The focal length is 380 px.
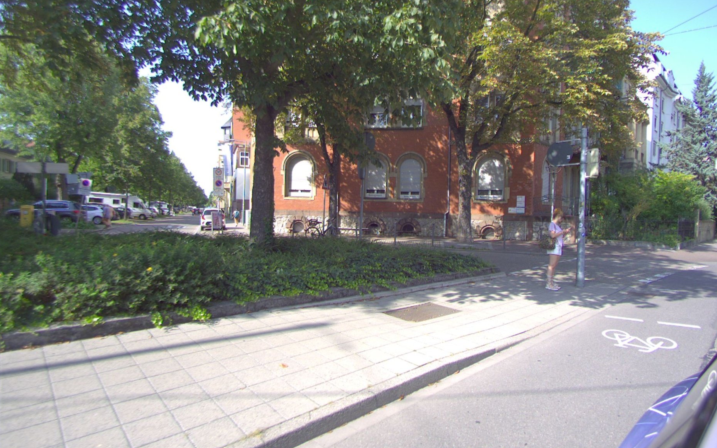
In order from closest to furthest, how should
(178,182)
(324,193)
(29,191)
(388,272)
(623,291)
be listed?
1. (388,272)
2. (623,291)
3. (324,193)
4. (29,191)
5. (178,182)

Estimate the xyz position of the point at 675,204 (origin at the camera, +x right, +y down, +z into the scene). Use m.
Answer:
(17.91, -1.06, 21.95)

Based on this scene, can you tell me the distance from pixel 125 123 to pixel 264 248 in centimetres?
3282

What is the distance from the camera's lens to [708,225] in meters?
24.8

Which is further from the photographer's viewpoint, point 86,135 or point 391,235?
point 86,135

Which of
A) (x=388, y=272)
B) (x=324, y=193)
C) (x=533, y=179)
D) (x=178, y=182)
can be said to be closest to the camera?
(x=388, y=272)

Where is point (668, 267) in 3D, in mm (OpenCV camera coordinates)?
(9283, 1265, 11657)

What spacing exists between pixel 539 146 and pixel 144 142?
31.7m

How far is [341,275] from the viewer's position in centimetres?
651

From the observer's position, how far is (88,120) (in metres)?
35.4

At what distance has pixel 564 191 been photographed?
23.4m

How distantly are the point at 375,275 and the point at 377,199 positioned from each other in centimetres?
1572

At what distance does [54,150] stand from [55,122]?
170 inches

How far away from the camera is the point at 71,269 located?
4.29 m

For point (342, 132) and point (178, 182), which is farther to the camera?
point (178, 182)

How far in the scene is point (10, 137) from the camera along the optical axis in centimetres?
3263

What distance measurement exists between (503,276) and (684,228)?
582 inches

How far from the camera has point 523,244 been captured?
57.0ft

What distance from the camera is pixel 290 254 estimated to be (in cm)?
797

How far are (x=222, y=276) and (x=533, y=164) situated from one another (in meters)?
19.3

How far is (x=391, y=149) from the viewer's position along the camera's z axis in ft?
73.4

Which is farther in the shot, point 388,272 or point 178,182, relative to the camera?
point 178,182

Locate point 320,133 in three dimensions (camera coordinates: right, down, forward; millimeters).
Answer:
(-849, -1946, 8564)
